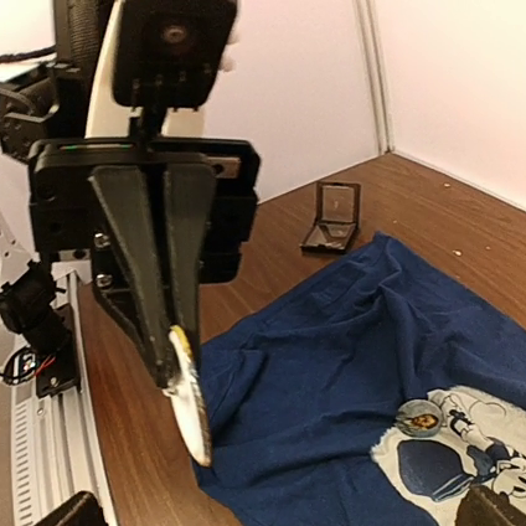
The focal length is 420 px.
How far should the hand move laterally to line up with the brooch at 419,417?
Probably 5.0 in right.
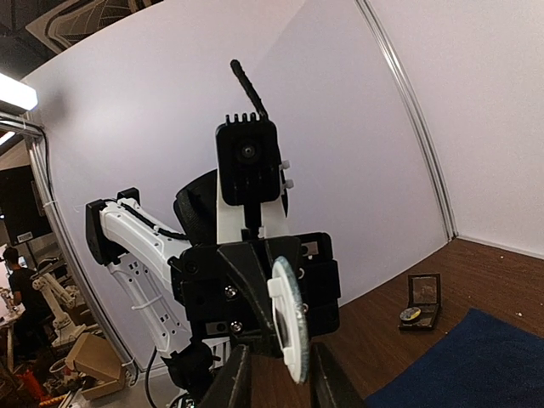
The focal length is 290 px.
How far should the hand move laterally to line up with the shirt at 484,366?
Probably 12.1 in right.
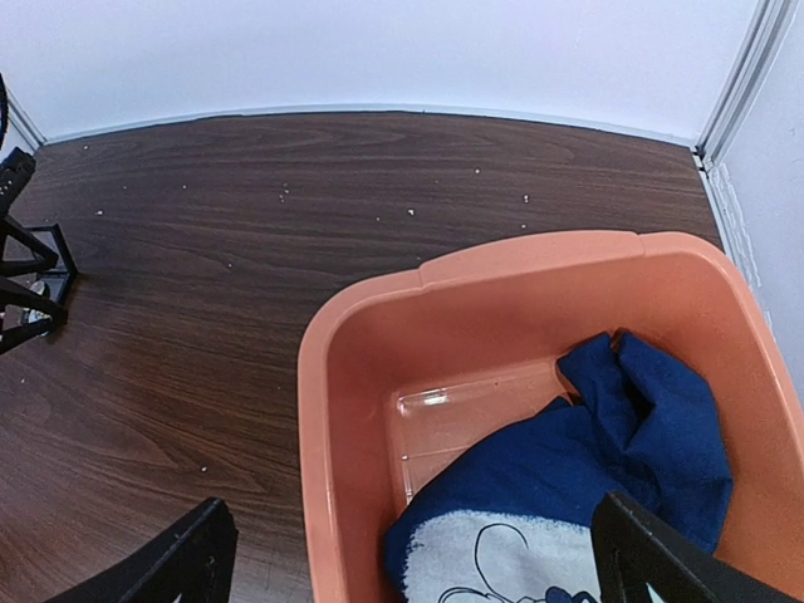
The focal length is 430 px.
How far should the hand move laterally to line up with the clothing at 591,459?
Probably 4.5 in right.
